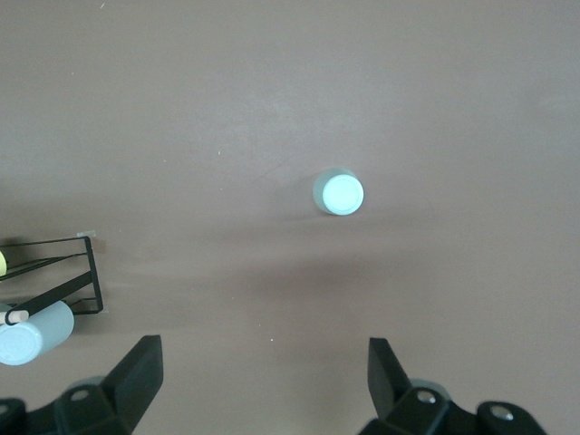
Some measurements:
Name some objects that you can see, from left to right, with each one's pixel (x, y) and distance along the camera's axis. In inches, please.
light blue cup: [21, 343]; 17.7 in
black metal rack: [91, 304]; 23.3 in
light blue cup: [337, 191]; 19.0 in

